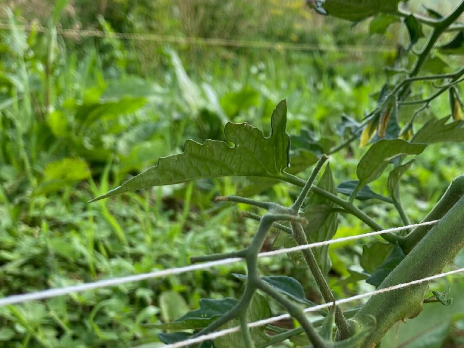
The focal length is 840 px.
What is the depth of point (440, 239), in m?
0.408
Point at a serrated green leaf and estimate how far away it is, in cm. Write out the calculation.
Location: (220, 157)
Edges: (95, 198), (288, 138)
Apparent size = sqrt((288 - 95)**2 + (198 - 138)**2) = 202 px
Physical size ~ 9.4 cm
Distance from the camera = focal length * physical size / apparent size = 840 * 9.4 / 202 = 39.1 cm
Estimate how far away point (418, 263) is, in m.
0.406
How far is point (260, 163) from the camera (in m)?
0.401
